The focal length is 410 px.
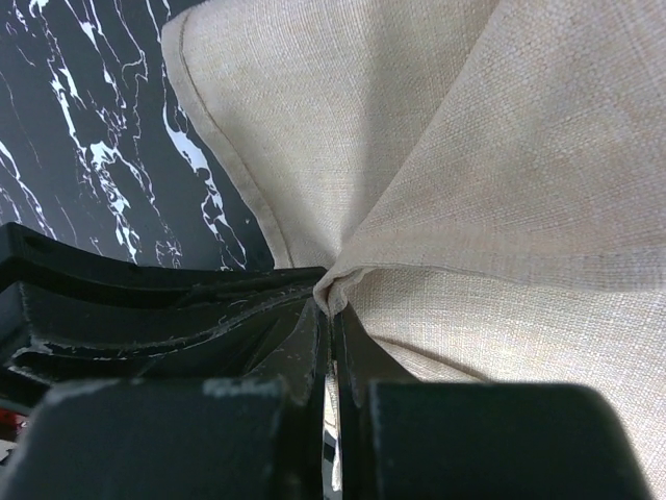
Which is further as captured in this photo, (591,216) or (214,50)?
(214,50)

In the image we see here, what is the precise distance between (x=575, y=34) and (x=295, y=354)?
94mm

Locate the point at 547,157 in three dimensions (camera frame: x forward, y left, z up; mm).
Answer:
(106, -55, 25)

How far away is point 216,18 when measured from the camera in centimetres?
13.4

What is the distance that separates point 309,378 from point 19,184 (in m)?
0.372

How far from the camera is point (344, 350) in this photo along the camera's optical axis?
0.094 m

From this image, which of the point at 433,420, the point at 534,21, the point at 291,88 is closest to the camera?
the point at 433,420

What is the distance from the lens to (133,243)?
280mm

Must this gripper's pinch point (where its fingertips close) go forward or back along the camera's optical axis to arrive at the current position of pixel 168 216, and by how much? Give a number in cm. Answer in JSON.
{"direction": "forward", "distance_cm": 8.9}

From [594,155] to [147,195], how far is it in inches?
8.79

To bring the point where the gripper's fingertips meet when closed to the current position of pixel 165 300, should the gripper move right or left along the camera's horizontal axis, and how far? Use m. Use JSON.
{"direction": "left", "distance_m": 0.058}

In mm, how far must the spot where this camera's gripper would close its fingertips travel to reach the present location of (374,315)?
24

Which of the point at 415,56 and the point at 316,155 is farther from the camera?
the point at 316,155

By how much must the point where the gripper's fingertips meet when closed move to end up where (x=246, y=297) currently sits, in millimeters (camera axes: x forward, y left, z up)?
(6, 33, 3)

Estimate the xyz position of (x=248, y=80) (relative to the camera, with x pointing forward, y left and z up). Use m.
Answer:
(0.140, 0.031, 0.060)

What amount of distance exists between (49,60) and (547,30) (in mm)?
246

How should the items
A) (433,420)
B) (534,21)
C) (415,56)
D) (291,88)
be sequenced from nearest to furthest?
(433,420), (534,21), (415,56), (291,88)

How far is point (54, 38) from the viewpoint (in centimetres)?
20.5

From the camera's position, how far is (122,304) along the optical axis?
0.436ft

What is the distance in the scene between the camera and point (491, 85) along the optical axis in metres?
0.103

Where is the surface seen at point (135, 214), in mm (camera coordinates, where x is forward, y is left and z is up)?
(257, 128, 26)

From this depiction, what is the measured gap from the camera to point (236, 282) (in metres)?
0.159

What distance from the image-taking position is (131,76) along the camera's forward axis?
0.624ft

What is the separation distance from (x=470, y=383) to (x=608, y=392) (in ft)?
0.441

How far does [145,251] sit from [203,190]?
0.323 feet

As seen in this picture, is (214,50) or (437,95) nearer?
(437,95)

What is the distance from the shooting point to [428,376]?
0.170m
